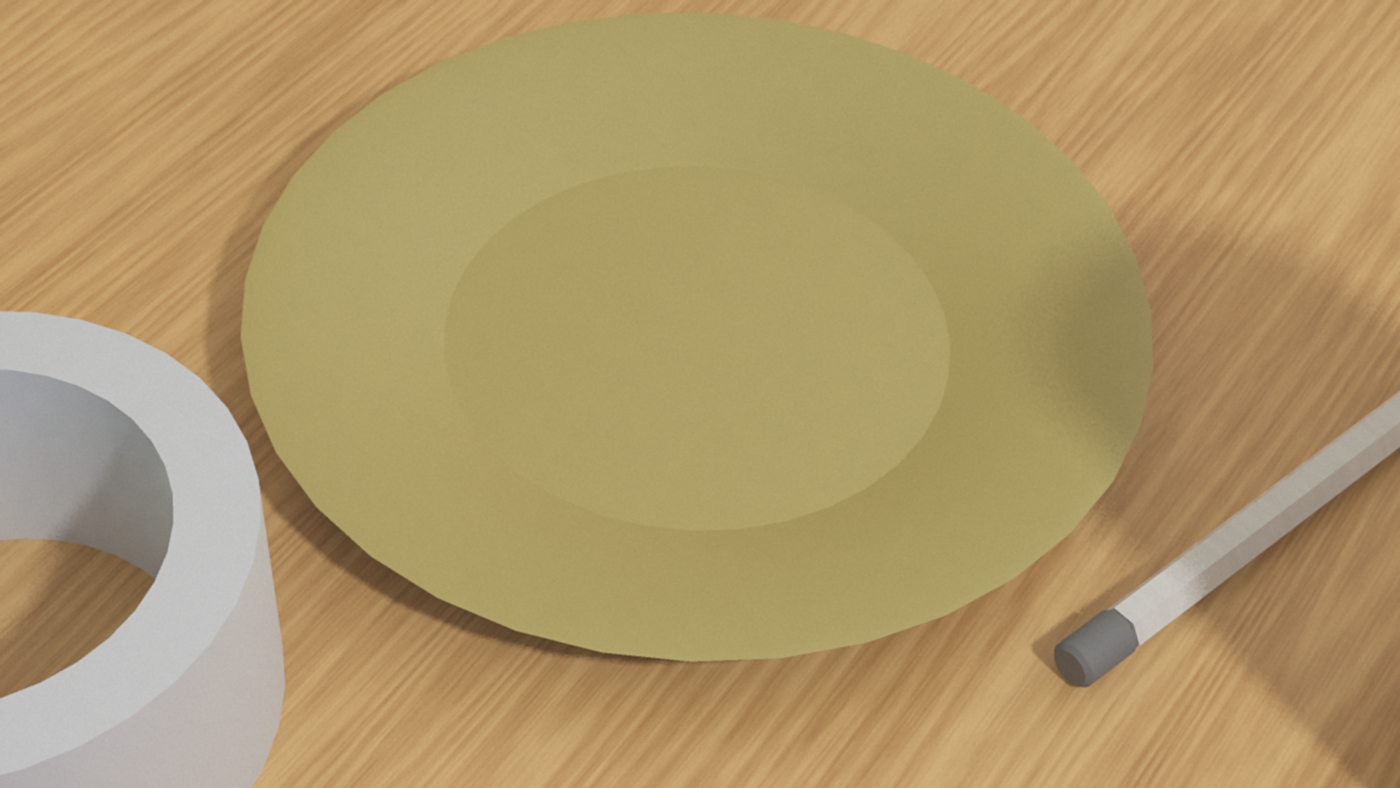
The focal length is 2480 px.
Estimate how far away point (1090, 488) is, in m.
0.481
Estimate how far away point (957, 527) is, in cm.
47.7
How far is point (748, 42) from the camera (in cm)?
57.2
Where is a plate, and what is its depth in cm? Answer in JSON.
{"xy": [697, 336], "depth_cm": 52.1}
